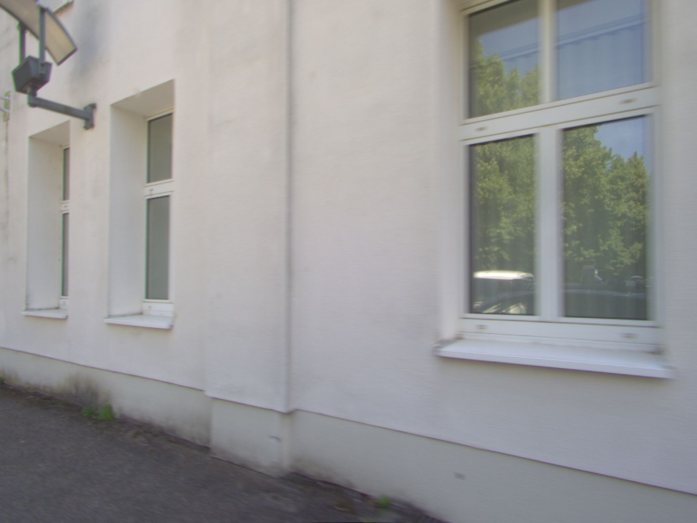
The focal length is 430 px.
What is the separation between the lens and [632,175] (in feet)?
9.37

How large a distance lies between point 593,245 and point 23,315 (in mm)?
6694

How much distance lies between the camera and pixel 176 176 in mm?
4695

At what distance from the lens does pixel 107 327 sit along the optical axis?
4.61 metres

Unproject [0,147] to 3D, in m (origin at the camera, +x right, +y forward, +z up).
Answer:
(-5.12, 6.36, 1.61)

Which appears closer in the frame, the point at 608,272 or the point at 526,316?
the point at 608,272

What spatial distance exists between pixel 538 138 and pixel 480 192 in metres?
0.62

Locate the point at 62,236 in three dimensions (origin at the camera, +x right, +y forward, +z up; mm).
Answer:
(-4045, 6074, 335)

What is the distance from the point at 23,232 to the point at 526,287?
20.8ft

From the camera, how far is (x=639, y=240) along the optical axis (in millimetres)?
2823

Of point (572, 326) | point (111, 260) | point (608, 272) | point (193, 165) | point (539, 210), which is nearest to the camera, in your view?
point (572, 326)

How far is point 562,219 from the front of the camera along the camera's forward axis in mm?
2623

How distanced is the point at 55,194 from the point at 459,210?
5817 millimetres

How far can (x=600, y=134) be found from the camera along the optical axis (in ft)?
9.56

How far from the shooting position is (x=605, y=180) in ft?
9.65

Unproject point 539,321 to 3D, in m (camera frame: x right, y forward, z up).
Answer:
(1.20, 2.67, -0.36)

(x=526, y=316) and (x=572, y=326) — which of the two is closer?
(x=572, y=326)

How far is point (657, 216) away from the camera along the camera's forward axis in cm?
277

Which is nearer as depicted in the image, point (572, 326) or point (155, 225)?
point (572, 326)

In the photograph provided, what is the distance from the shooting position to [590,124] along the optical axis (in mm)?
2592

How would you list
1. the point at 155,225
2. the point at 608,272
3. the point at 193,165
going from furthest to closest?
the point at 155,225 > the point at 193,165 > the point at 608,272

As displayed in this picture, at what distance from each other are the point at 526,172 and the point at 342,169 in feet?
4.56

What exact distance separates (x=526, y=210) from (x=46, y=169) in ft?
20.5
